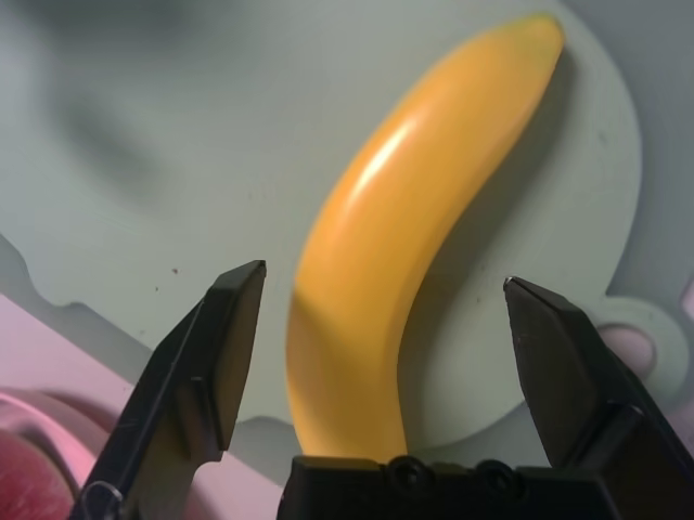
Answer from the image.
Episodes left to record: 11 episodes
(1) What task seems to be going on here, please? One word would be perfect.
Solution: Picking
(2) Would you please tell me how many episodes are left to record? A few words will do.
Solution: 11 episodes
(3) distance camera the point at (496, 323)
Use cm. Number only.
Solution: 14.1
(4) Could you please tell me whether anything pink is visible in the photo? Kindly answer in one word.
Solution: Yes
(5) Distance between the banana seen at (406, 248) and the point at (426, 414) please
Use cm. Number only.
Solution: 6.8
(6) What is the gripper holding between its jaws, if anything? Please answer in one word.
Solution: Nothing
